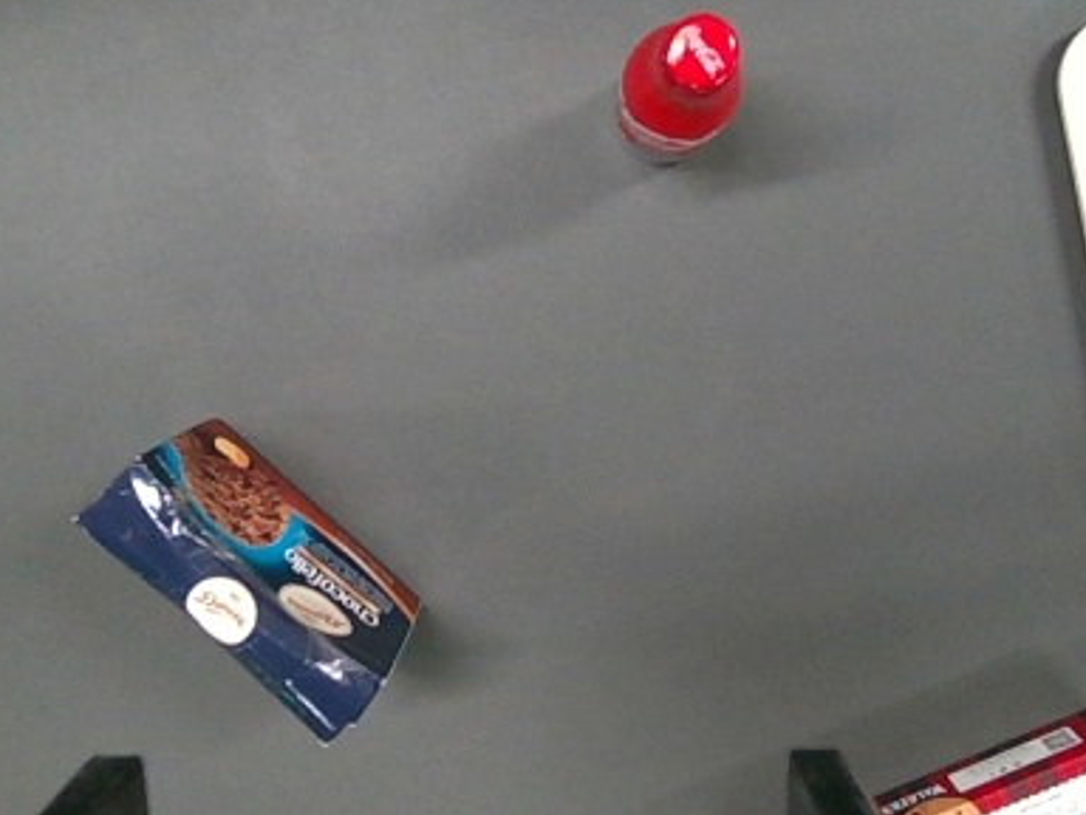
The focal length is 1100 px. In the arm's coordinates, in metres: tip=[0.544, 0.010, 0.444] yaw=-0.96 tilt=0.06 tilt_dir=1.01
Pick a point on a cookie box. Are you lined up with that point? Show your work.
Cookie box: pixel (250, 578)
Going straight down, the gripper lands at: (531, 416)
Offset right in the image ≈ -0.121 m
Offset up in the image ≈ -0.058 m
Image right, in the arm's axes = (cos(yaw), sin(yaw)) = (cos(-0.96), sin(-0.96)) = (0.574, -0.819)
Image up, in the arm's axes = (-sin(yaw), cos(yaw)) = (0.819, 0.574)
Move = offset right × image right + offset up × image up = -0.121 × (0.574, -0.819) + (-0.058) × (0.819, 0.574) = (-0.117, 0.066) m
Target = tip + move = (0.544, 0.010) + (-0.117, 0.066) = (0.427, 0.076) m
Distance to move = √((-0.117)² + 0.066²) = 0.134 m
Lined up (within 0.02 m)? 0.134 ≥ 0.02, so no
